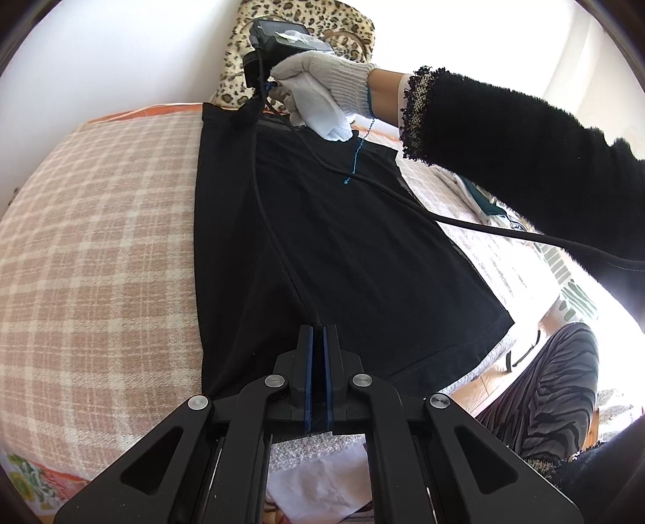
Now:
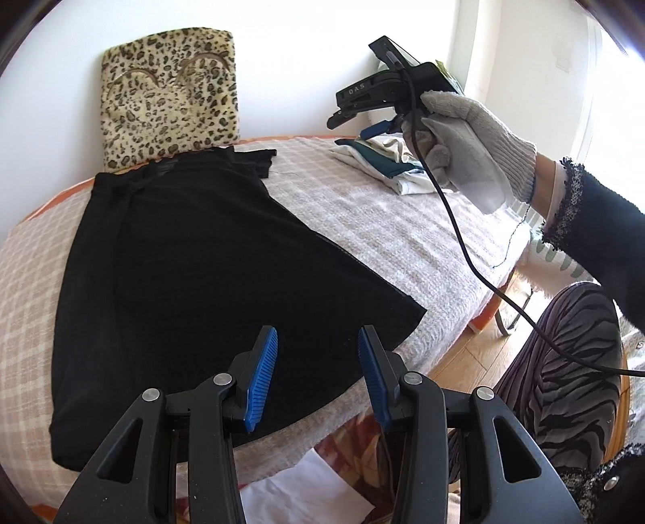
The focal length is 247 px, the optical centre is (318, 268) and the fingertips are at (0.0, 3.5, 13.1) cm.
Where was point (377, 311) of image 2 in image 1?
[485, 319]
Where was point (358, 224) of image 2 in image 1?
[470, 246]
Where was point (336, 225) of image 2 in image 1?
[458, 241]
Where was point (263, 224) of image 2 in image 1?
[412, 217]
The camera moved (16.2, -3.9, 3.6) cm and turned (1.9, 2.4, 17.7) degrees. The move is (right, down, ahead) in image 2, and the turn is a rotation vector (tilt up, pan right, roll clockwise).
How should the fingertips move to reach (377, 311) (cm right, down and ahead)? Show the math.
Match in image 1: (485, 319)
Lens distortion: too large to triangulate
Depth ~ 22.0 cm
Right of the camera ~ 5.4 cm
Down from the camera ~ 4.0 cm
Offset = (right, down, depth) - fingertips = (5.4, 4.0, 22.0) - (0.0, 3.5, 13.1) = (5.4, 0.5, 8.9) cm
If I closed now, would that point be between the fingertips? no
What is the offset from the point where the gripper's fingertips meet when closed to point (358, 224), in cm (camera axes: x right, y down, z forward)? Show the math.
Match in image 1: (470, 246)
Lens distortion: too large to triangulate
Depth ~ 33.4 cm
Right of the camera ~ 5.4 cm
Down from the camera ~ -6.1 cm
Offset = (right, down, depth) - fingertips = (5.4, -6.1, 33.4) - (0.0, 3.5, 13.1) = (5.4, -9.6, 20.3) cm
If I closed now, would that point be between the fingertips? no
